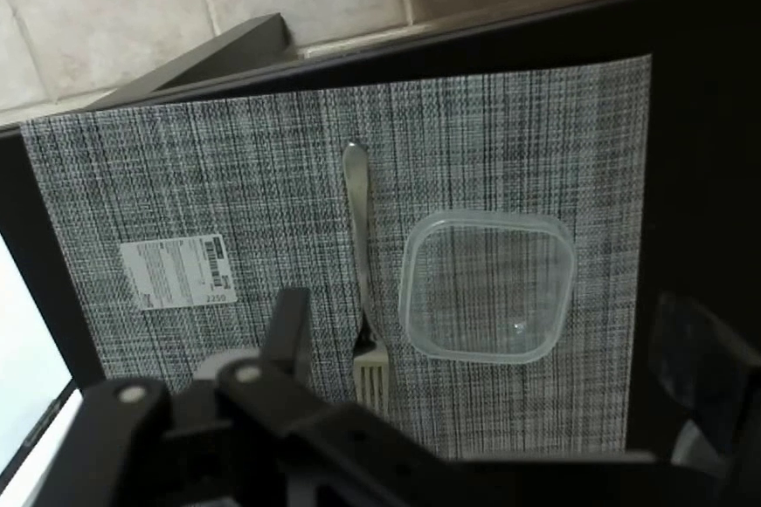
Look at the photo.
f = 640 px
Question: What is the length of the white label @ 177,269 at its widest or tallest, whichever is longer?
A. 14.2 centimeters
B. 9.3 centimeters
C. 4.0 centimeters
D. 6.1 centimeters
Answer: D. 6.1 centimeters

Question: What's the range from the camera to the white label @ 177,269?
A. 37.4 centimeters
B. 20.8 centimeters
Answer: A. 37.4 centimeters

